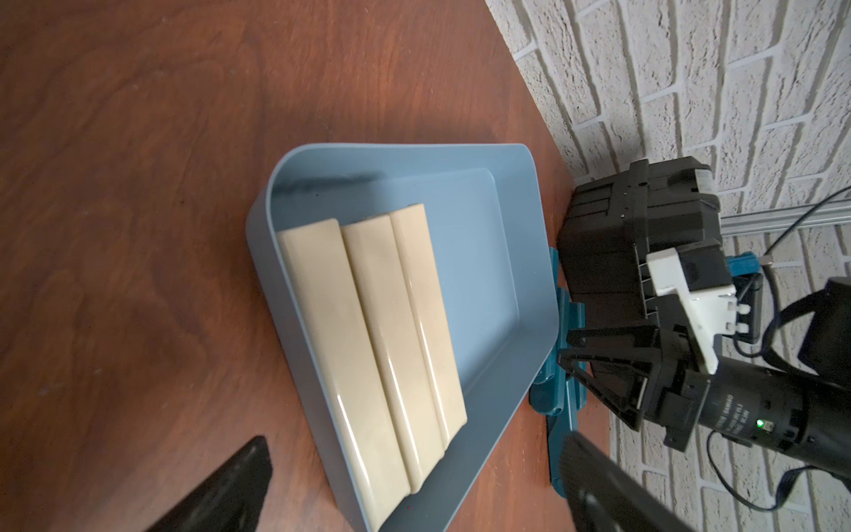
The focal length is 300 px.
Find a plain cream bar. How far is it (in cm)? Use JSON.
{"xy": [311, 244], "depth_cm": 11.3}
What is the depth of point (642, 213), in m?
0.389
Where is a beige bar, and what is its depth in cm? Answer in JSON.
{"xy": [368, 237], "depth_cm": 13.7}
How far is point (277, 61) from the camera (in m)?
0.148
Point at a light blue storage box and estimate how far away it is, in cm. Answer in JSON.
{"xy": [474, 185], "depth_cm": 28.0}
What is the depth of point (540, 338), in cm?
30.5
